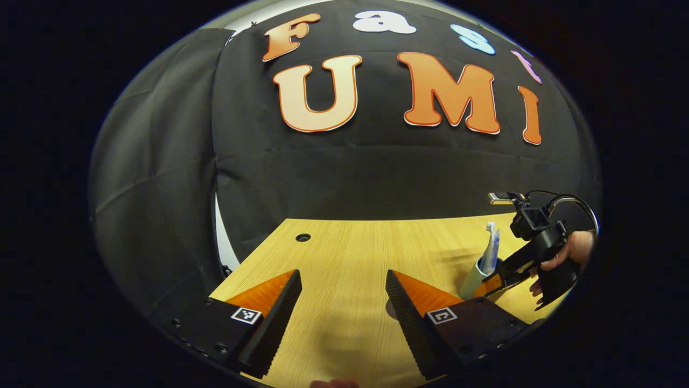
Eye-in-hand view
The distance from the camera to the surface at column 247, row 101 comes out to 0.488 m.
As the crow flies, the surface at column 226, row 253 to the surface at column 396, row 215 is 0.760 m.
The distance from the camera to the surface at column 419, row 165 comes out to 0.529 m.
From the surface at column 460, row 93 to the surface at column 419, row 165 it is 0.338 m.
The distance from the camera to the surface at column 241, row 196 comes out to 0.594 m.
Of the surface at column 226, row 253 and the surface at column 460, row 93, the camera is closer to the surface at column 460, row 93.
